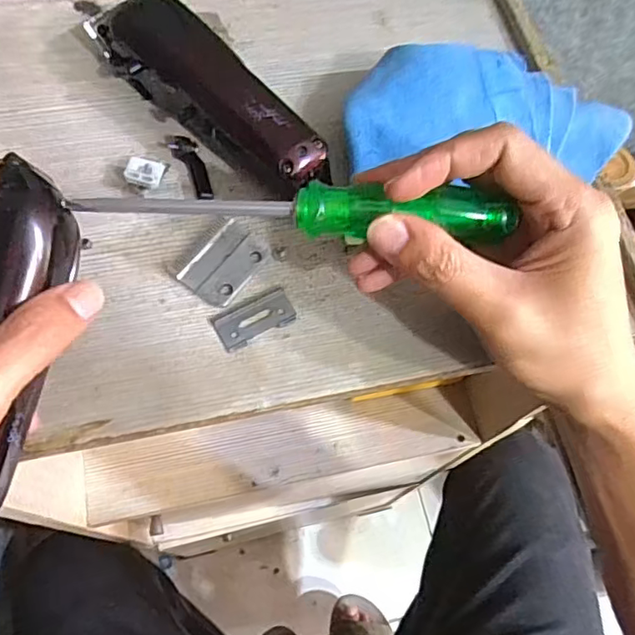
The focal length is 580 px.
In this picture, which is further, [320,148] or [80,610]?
[80,610]

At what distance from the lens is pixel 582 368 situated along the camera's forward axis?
9.56 inches

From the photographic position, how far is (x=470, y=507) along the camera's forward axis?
0.655 metres

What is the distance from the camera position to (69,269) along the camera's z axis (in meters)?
0.262

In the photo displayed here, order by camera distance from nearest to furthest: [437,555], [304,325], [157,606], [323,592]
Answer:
[304,325], [157,606], [437,555], [323,592]

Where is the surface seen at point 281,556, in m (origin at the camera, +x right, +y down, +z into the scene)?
(-0.068, 0.456, 1.089)

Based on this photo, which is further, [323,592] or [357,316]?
[323,592]

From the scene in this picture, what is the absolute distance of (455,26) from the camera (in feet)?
1.286

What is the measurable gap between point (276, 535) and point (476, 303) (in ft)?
3.186

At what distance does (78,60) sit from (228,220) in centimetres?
15.4

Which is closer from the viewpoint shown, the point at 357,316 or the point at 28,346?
the point at 28,346

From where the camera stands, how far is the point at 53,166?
0.332 metres

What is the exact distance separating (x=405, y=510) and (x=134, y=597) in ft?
2.211

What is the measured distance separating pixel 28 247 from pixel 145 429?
0.099m

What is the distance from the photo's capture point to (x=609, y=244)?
0.232m

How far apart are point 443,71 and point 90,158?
0.205 metres

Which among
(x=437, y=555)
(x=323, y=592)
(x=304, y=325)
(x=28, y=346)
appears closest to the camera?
(x=28, y=346)

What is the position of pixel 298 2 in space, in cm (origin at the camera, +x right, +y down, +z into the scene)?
(-1.3, -21.2, 39.4)

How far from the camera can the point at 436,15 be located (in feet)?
1.298

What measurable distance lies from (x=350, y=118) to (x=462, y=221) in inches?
4.21

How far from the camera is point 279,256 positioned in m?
0.315

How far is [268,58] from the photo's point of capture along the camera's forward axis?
0.371 m

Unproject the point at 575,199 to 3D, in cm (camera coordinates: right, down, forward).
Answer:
(10.0, -4.6, 22.5)
